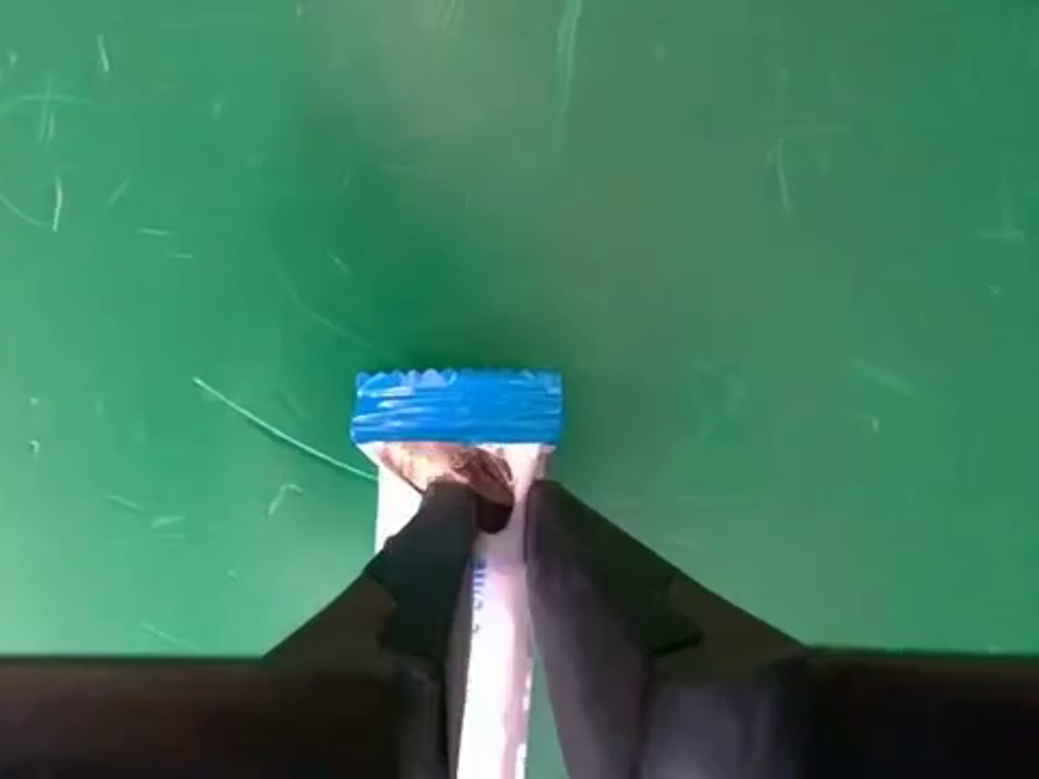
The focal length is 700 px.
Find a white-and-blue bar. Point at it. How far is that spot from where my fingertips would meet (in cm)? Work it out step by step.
Where the fingertips would meet: at (505, 519), depth ≈ 11.0 cm
White-and-blue bar: at (457, 412), depth ≈ 10.7 cm
Forward = object depth − fingertip depth = 10.7 − 11.0 = -0.3 cm
Right of the fingertips ≈ -0.7 cm
Down from the fingertips ≈ -1.7 cm
Total distance = √(forward² + right² + down²) = √((-0.3)² + (-0.7)² + (-1.7)²) = 1.9 cm
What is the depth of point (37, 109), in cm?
11.0
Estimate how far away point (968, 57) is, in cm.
11.5
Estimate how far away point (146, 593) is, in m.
0.127
